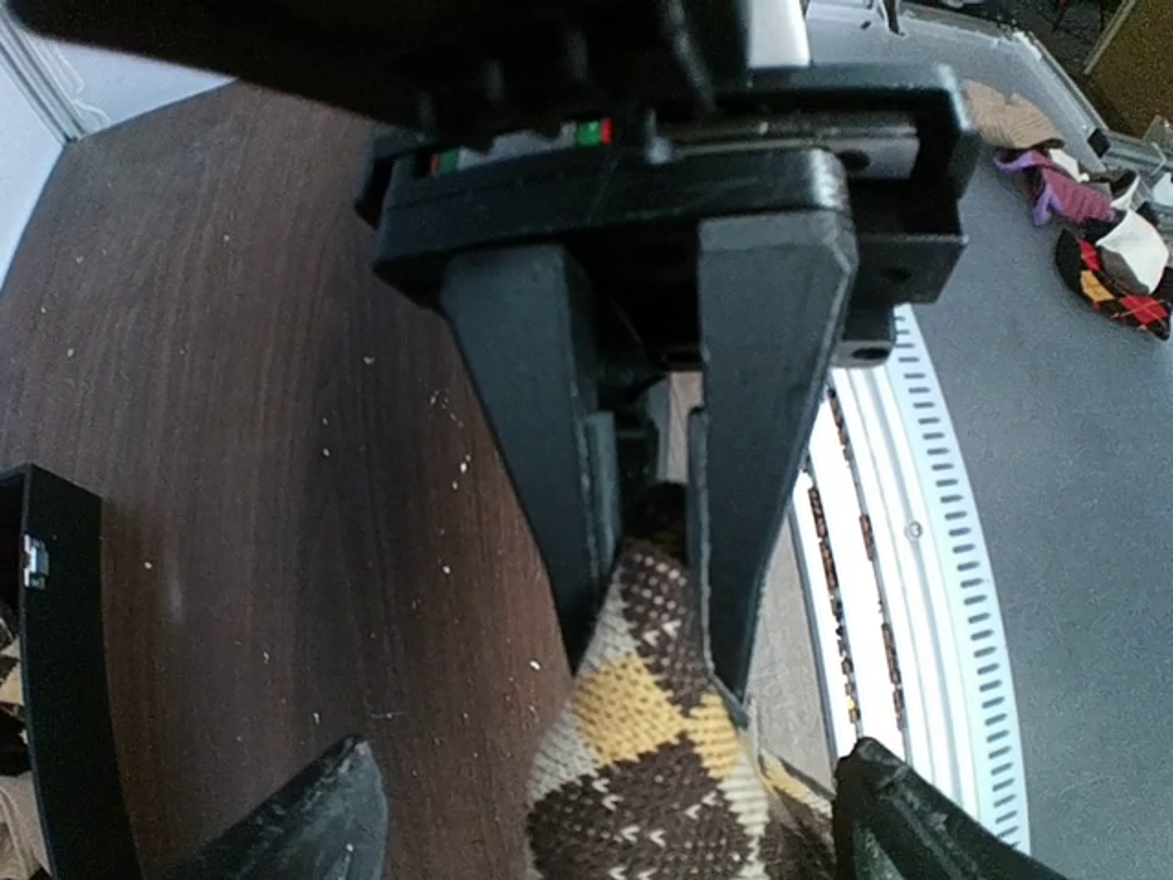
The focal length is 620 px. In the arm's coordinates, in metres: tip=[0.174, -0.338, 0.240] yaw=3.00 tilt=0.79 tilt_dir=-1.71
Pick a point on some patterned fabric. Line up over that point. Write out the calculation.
Patterned fabric: pixel (649, 783)
Where the gripper would land: (609, 778)
Offset right in the picture ≈ 0.005 m
Offset up in the picture ≈ 0.004 m
Picture right, in the arm's axes = (cos(yaw), sin(yaw)) = (cos(3.00), sin(3.00)) = (-0.990, 0.141)
Picture up, in the arm's axes = (-sin(yaw), cos(yaw)) = (-0.141, -0.990)
Move = offset right × picture right + offset up × picture up = 0.005 × (-0.990, 0.141) + 0.004 × (-0.141, -0.990) = (-0.006, -0.003) m
Target = tip + move = (0.174, -0.338) + (-0.006, -0.003) = (0.168, -0.341) m
Length of the move = √((-0.006)² + (-0.003)²) = 0.007 m
Lined up before the move (within 0.02 m)? 0.007 < 0.02, so yes
